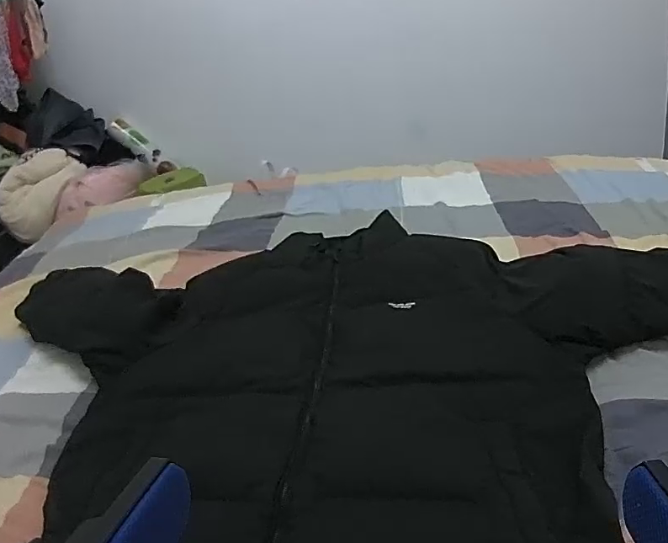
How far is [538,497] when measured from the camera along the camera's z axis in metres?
0.375

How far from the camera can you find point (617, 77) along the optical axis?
1.828 metres

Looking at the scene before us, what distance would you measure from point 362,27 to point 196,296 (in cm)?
156.2

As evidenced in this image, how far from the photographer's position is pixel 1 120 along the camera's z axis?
6.192 feet

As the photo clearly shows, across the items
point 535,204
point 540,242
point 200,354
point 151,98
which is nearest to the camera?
point 200,354

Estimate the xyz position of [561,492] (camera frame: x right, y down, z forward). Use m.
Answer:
(0.189, 0.186, 0.375)

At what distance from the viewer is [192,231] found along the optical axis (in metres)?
1.092

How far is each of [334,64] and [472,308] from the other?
5.422 ft

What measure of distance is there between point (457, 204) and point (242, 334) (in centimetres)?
53.6

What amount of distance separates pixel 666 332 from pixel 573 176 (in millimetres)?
594

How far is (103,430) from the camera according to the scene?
21.19 inches

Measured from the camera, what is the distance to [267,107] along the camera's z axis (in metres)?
2.116

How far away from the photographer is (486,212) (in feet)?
3.086

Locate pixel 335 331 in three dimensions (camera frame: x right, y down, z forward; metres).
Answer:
(0.001, 0.074, 0.645)

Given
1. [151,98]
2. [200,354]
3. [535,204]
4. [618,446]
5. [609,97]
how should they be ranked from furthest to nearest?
[151,98] > [609,97] > [535,204] > [200,354] > [618,446]

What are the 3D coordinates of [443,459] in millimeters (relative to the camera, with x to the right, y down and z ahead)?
(94, 164, 425)

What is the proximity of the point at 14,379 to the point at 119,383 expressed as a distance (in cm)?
26.4

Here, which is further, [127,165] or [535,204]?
[127,165]

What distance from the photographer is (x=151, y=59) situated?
205.5cm

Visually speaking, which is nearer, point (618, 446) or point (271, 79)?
point (618, 446)

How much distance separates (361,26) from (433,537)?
195.5 cm

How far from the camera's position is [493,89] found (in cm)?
195.4

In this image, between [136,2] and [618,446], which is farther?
[136,2]
